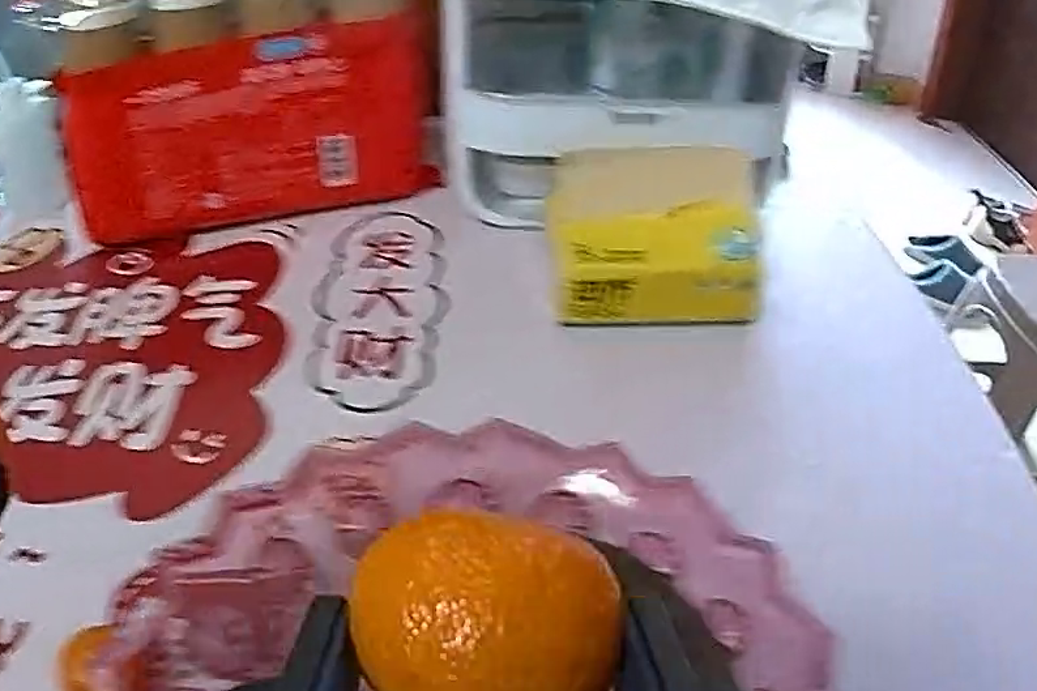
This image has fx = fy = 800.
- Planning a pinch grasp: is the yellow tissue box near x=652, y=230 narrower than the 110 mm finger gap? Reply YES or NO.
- NO
